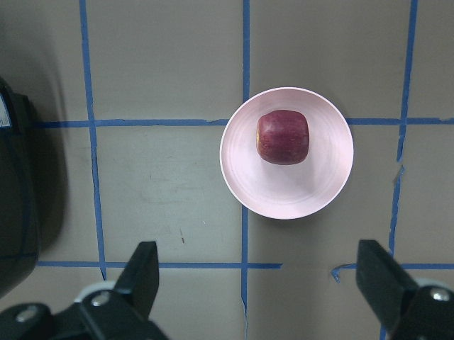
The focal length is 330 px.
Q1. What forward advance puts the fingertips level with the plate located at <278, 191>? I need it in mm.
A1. About 357 mm along the axis.

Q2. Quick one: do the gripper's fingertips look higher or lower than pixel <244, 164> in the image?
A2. In the image, the gripper's fingertips appear lower than pixel <244, 164>.

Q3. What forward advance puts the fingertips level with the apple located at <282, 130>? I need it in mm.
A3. About 286 mm along the axis.

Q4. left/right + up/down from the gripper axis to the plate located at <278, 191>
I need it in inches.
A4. The sideways and vertical offset from the gripper's axis to the plate located at <278, 191> is 2.1 in to the right and 2.8 in down.

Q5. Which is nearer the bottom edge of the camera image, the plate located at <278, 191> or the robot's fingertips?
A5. The robot's fingertips are nearer the bottom of the camera image than the plate located at <278, 191>.

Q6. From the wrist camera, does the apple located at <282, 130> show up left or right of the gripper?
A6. It's right for the apple located at <282, 130>.

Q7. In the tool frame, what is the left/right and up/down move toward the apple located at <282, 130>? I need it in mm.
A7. Move the gripper 47 mm to the right and 31 mm up.

